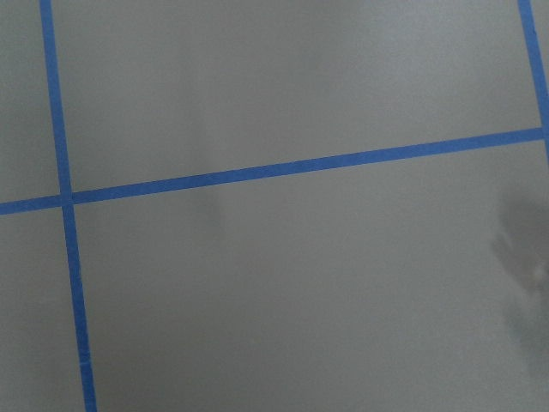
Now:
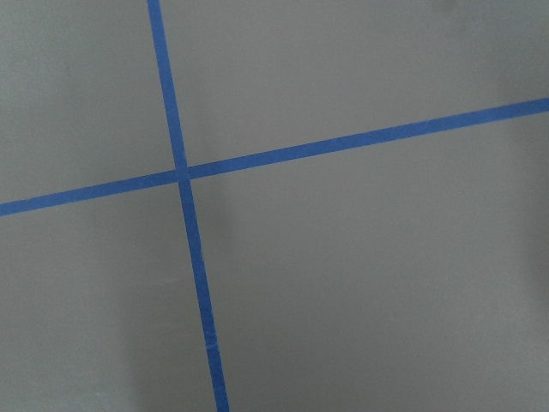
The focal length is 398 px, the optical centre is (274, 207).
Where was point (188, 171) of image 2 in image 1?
[72, 196]
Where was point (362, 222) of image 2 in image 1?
[229, 252]
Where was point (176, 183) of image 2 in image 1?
[60, 207]
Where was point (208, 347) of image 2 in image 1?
[82, 364]
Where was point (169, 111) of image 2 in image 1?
[57, 139]
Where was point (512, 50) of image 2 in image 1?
[368, 103]
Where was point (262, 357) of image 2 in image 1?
[131, 375]
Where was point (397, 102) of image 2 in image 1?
[265, 144]
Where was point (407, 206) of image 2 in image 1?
[270, 239]
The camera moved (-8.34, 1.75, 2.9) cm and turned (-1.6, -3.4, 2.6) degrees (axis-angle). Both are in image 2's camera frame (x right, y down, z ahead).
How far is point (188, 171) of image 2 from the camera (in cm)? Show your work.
In image 1: (72, 196)
Lens distortion: small
Without the rotation = (72, 196) rotated by (1.6, 3.4, -2.6) degrees = (100, 194)
Disparity in x = 100 - 188 = -88 px
Pixels from centre = 100 - 274 = -174 px
Depth = (focal length * move right - pixels from centre * move ahead) / disparity = (398 * (-8.34) - (-174) * 2.9) / (-88) = (-3319.32 - (-504.6)) / (-88) = -2814.72 / (-88) = 32.0 cm
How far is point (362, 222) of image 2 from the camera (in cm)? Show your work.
In image 1: (229, 252)
Lens distortion: small
Without the rotation = (229, 252) rotated by (1.6, 3.4, -2.6) degrees = (255, 242)
Disparity in x = 255 - 362 = -107 px
Pixels from centre = 255 - 274 = -19 px
Depth = (focal length * move right - pixels from centre * move ahead) / disparity = (398 * (-8.34) - (-19) * 2.9) / (-107) = (-3319.32 - (-55.1)) / (-107) = -3264.22 / (-107) = 30.5 cm
